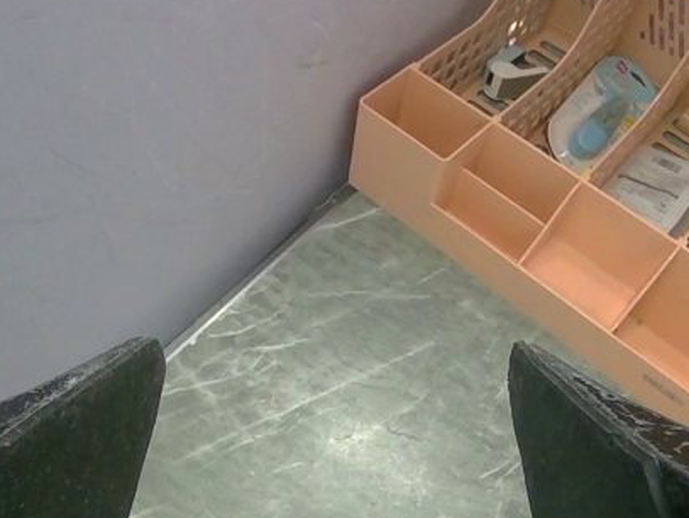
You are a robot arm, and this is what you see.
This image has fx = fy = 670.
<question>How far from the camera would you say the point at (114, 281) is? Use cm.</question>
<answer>39.0 cm</answer>
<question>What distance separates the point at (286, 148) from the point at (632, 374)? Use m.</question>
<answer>0.290 m</answer>
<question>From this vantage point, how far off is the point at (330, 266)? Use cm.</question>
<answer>51.4 cm</answer>
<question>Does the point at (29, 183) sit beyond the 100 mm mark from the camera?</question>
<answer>Yes</answer>
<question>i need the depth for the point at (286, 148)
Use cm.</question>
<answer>46.5 cm</answer>
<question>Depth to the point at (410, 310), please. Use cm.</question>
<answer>49.6 cm</answer>
